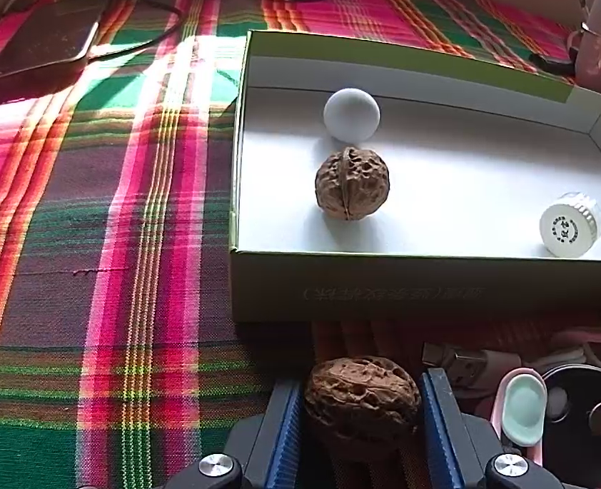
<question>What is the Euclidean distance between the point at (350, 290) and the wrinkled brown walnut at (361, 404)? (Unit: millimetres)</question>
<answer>approx. 38 mm</answer>
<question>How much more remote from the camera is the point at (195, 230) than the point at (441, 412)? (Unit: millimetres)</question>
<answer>approx. 73 mm</answer>
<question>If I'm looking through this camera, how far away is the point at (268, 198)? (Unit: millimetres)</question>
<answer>approx. 177 mm</answer>
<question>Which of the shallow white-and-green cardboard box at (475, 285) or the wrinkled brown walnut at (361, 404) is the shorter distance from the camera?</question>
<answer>the wrinkled brown walnut</answer>
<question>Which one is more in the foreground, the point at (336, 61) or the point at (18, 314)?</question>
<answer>the point at (18, 314)</answer>
